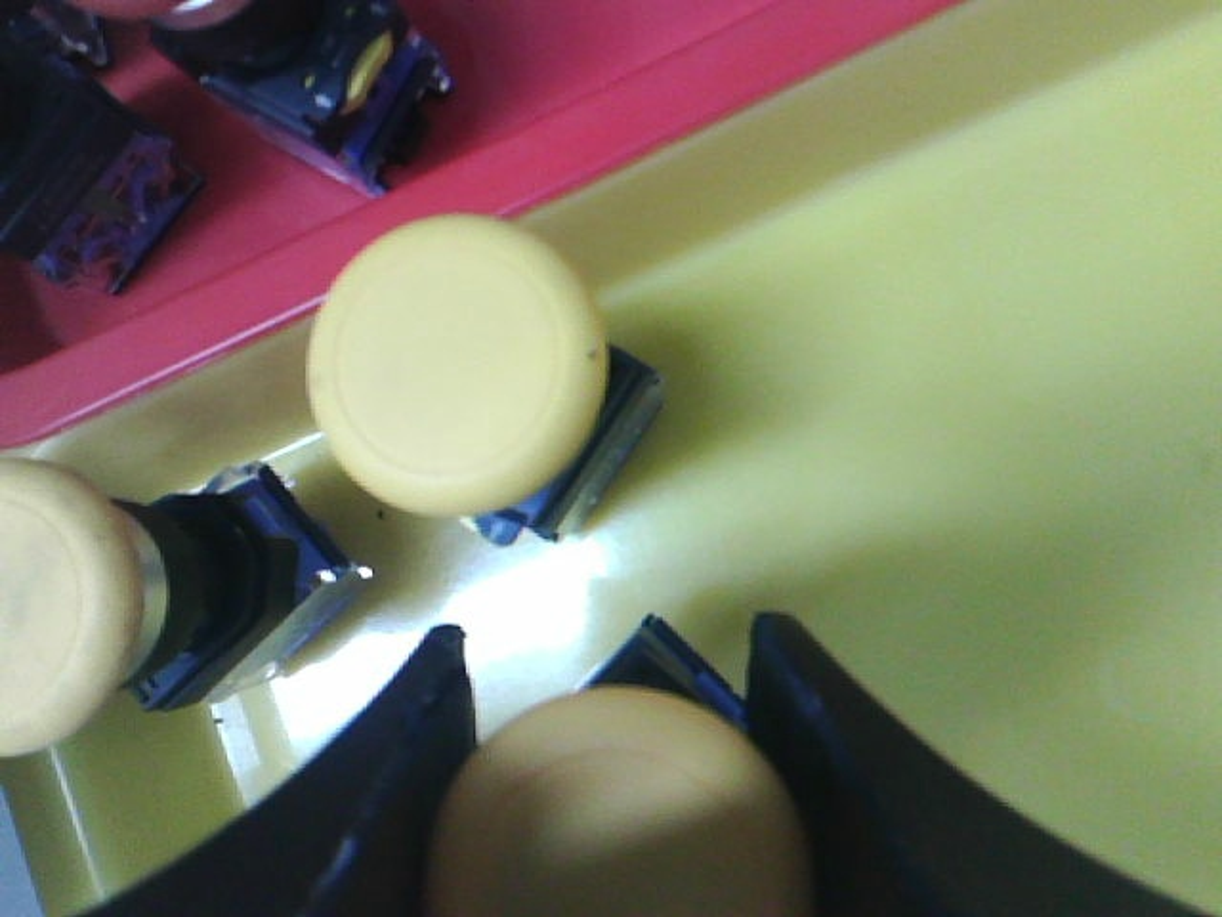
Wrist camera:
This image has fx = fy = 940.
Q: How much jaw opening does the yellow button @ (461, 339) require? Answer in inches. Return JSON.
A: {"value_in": 1.5}
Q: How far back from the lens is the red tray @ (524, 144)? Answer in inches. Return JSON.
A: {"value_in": 6.7}
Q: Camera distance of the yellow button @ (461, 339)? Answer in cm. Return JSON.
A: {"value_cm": 11.8}
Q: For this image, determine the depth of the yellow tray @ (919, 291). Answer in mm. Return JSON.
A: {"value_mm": 188}
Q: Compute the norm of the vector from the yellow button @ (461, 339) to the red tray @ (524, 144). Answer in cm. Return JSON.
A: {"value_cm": 6.6}
